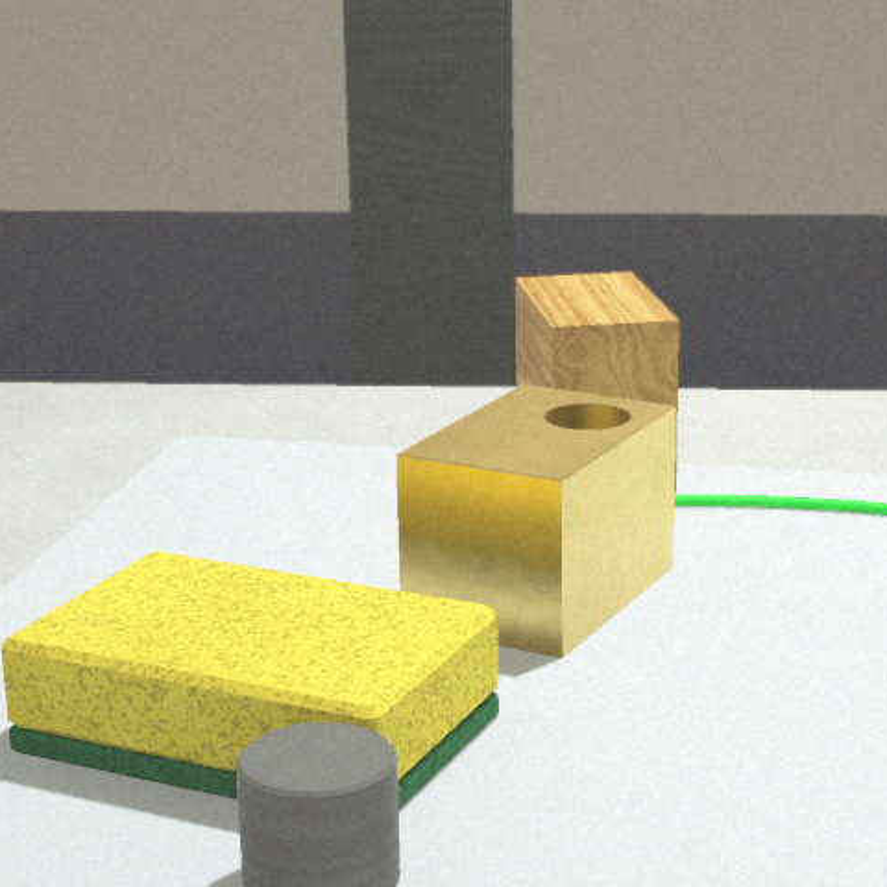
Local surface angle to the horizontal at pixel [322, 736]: 0 degrees
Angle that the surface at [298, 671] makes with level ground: 0 degrees
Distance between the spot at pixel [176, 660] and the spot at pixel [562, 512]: 106 mm
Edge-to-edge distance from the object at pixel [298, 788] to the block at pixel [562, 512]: 102 mm
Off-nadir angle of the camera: 72 degrees
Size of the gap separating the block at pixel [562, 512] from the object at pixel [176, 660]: 35 mm
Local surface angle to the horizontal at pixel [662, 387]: 90 degrees
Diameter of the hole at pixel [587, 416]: 24 mm
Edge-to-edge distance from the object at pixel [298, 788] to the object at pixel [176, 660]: 6 mm
